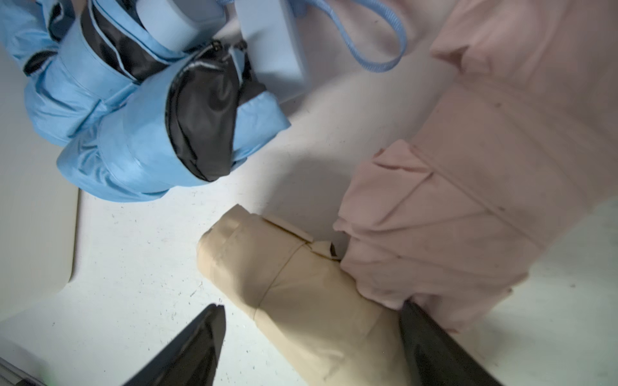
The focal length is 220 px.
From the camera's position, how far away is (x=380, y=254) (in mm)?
87

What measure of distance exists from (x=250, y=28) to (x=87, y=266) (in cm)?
32.7

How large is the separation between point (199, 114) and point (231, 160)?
0.029m

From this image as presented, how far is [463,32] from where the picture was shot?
7.4 centimetres

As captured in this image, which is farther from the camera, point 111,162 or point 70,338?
point 70,338

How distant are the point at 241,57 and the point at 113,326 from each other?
33.2 cm

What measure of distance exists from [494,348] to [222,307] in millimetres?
150

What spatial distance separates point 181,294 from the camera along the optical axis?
20.7 cm

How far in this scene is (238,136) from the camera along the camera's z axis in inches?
4.10

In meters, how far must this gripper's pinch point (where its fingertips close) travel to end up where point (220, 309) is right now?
0.042

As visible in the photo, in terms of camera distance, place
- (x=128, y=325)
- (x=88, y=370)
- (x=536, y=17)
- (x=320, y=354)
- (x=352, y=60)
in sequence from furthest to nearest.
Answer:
(x=88, y=370)
(x=128, y=325)
(x=352, y=60)
(x=320, y=354)
(x=536, y=17)

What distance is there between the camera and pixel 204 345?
0.275 feet

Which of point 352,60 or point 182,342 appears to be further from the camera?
point 352,60

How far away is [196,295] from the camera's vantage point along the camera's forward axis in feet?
0.656

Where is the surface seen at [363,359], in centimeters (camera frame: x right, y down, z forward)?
(2.1, 6.2, 8.5)

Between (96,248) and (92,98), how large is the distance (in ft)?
0.608

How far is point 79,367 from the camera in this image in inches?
11.92

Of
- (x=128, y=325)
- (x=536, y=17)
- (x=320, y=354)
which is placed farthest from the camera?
(x=128, y=325)

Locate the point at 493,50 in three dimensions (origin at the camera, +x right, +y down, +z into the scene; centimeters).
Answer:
(5.8, -4.1, 6.8)

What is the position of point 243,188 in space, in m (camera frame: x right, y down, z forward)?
(-0.050, -0.002, 0.161)

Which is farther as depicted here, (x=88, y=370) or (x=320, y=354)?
(x=88, y=370)

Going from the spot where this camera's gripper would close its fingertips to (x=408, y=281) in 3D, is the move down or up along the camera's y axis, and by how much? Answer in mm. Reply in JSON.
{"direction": "up", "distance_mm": 18}

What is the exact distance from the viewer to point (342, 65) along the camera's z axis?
126 millimetres

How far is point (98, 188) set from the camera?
5.88 inches

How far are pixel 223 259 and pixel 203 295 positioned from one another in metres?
0.124

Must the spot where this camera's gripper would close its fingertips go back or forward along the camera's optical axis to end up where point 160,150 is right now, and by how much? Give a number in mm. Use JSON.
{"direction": "forward", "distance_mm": 20}

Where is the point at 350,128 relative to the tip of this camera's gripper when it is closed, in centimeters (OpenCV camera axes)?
(2.3, -8.5, 3.3)
